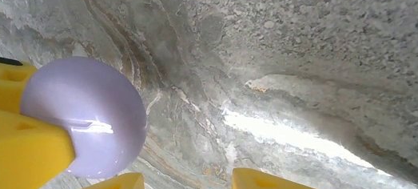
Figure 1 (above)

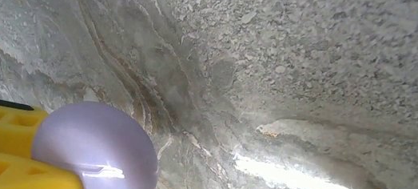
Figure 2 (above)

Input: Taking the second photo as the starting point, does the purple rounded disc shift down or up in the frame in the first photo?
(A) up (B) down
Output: A
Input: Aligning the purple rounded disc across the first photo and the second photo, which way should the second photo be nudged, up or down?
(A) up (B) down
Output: A
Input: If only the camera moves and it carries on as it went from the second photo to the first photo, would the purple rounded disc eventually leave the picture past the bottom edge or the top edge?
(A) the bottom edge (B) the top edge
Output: B
